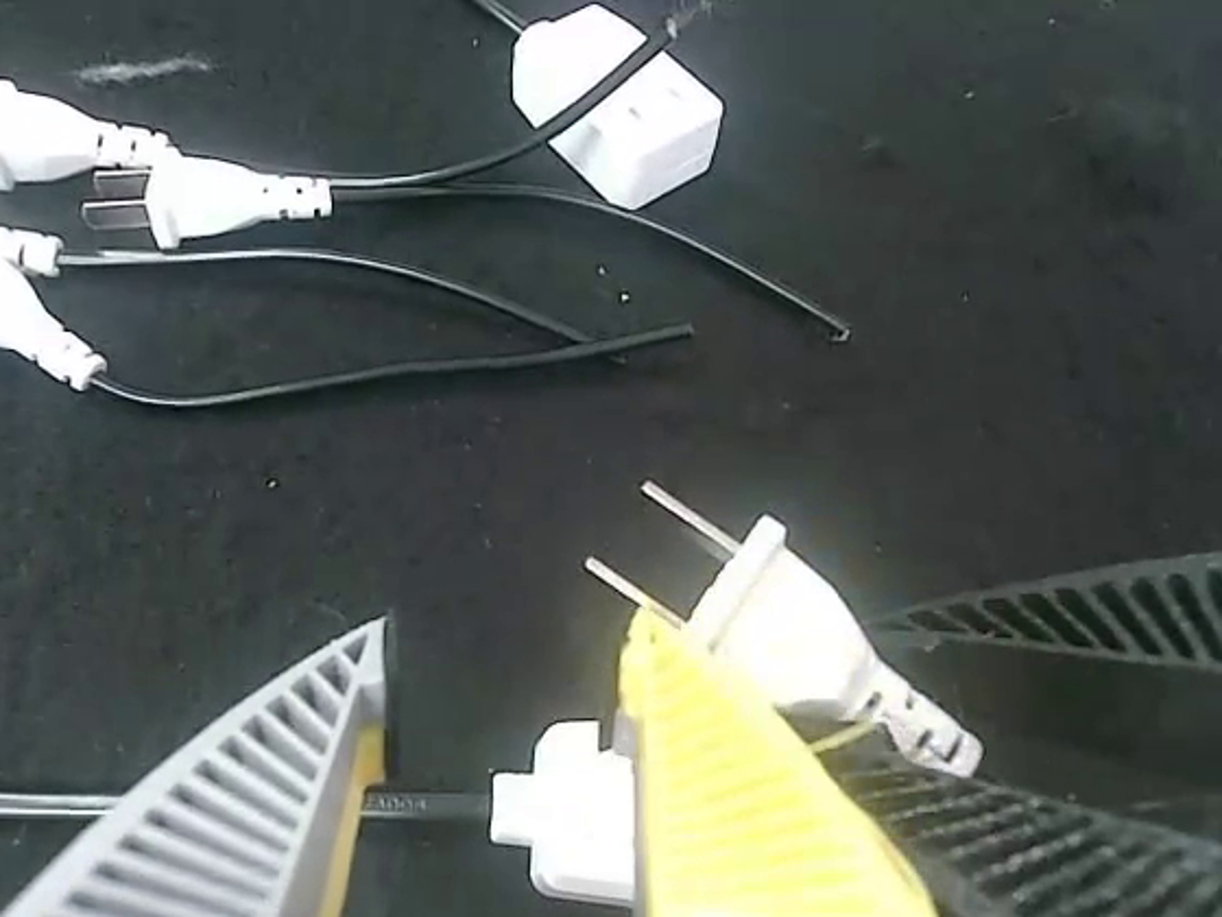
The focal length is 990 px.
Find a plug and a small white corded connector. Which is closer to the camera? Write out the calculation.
Plug: pixel (31, 140), depth ≈ 22.7 cm
Small white corded connector: pixel (769, 616), depth ≈ 12.2 cm
Comparison: 12.2 < 22.7
Answer: small white corded connector
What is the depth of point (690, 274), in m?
0.237
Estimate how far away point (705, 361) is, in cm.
22.6
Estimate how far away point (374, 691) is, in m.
0.105
